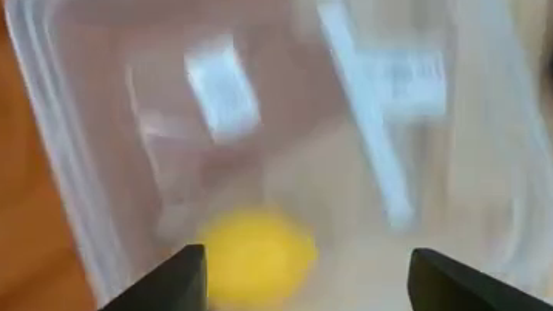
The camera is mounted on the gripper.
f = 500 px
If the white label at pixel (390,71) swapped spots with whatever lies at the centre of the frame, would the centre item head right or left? right
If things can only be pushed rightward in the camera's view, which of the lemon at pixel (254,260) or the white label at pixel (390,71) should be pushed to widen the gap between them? the white label
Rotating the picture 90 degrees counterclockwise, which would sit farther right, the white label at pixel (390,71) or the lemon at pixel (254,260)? the lemon
